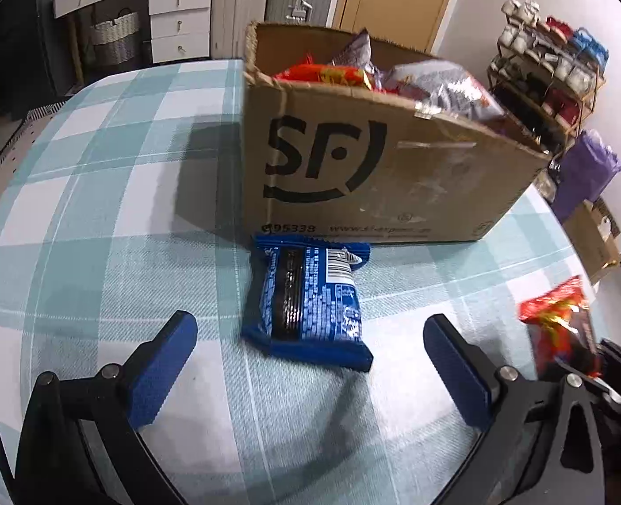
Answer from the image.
[request] What's the distance between the spot at pixel (473, 261) and the spot at pixel (353, 111)? Give it in meters. No need to be exact. Number only.
[reply] 0.17
[request] Does the spot at pixel (353, 111) appear closer to the camera than the spot at pixel (456, 56) in this picture? Answer yes or no.
[reply] yes
[request] Could you work out the distance between the spot at pixel (298, 120) and the spot at pixel (348, 118)? Give it in meters. No need to be exact. Number only.
[reply] 0.02
[request] What's the distance from my viewpoint to the spot at pixel (246, 25)? Give it in meters. No need to be exact. Number only.
[reply] 1.06
[request] Guess how far the spot at pixel (298, 120) is from the lens. Give it in meters. No need to be exact. Number only.
[reply] 0.10
[request] What's the range from the camera to the spot at pixel (414, 210)? Give it in meters. No need to be exact. Number only.
[reply] 0.15
[request] Which one is more in the foreground, the spot at pixel (473, 261) or the spot at pixel (348, 118)?
[reply] spot at pixel (348, 118)
